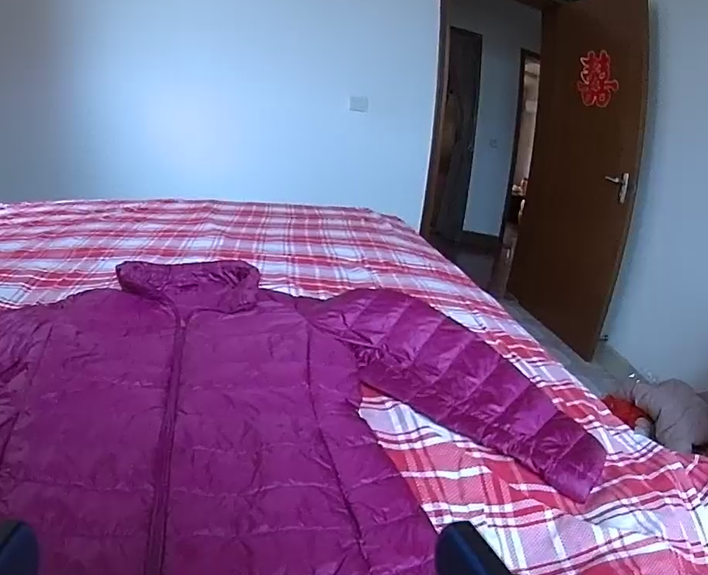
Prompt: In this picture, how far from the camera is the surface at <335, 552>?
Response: ~0.3 m

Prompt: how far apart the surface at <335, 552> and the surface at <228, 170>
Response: ~2.3 m

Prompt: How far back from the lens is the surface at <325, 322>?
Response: ~0.6 m

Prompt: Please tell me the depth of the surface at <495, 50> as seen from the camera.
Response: ~4.0 m

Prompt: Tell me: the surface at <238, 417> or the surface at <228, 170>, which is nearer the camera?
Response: the surface at <238, 417>

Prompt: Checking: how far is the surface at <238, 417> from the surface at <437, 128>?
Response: ~2.5 m

